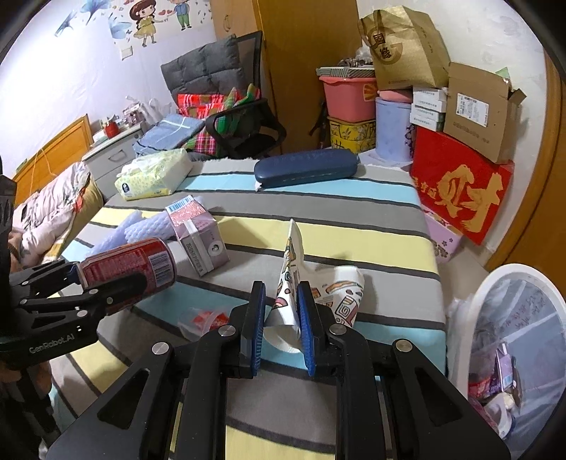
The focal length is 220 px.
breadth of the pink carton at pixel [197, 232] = 0.035 meters.
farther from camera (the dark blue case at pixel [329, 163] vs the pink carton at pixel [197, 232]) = The dark blue case.
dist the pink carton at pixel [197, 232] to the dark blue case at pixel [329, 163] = 0.200 meters.
